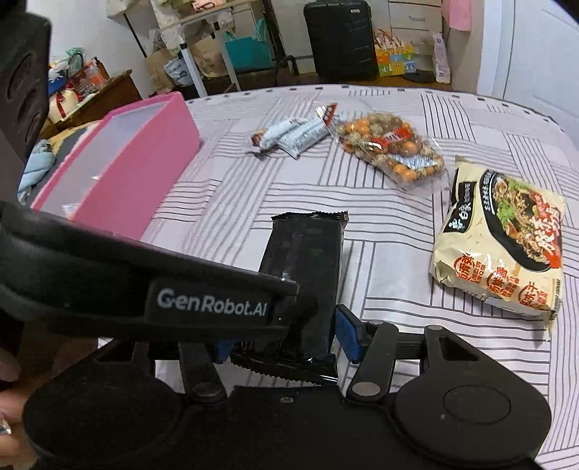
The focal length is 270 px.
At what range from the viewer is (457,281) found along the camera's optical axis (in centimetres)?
18.1

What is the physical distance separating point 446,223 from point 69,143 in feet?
3.89

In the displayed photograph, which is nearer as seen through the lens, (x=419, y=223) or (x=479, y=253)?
(x=479, y=253)

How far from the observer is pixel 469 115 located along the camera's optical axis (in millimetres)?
328

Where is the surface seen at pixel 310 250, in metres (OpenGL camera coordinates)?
(0.013, 0.000, -0.152)

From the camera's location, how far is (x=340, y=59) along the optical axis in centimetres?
124.3

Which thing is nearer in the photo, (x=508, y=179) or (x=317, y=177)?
(x=508, y=179)

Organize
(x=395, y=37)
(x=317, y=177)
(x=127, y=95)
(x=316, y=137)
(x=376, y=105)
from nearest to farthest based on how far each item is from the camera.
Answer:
(x=317, y=177)
(x=316, y=137)
(x=376, y=105)
(x=127, y=95)
(x=395, y=37)

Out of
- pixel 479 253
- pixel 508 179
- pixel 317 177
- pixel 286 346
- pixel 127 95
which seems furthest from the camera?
pixel 127 95

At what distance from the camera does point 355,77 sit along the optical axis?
4.376ft

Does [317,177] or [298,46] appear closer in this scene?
[317,177]

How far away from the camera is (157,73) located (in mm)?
1388

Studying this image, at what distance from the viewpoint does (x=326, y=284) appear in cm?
13.9

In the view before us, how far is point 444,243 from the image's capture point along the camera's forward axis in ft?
0.63

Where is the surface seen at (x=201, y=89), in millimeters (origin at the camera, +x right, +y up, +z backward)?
(-352, 665, -928)

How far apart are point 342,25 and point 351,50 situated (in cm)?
17.0

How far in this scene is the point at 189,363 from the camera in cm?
6.7

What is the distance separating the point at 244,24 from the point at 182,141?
163.0cm

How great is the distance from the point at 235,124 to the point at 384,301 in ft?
1.29

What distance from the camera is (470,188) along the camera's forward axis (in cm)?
20.8

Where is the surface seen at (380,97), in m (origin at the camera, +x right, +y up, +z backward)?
(0.166, 0.273, -0.403)

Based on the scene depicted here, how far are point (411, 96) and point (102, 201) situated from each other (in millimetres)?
506

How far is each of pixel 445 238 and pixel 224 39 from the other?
1.42 m
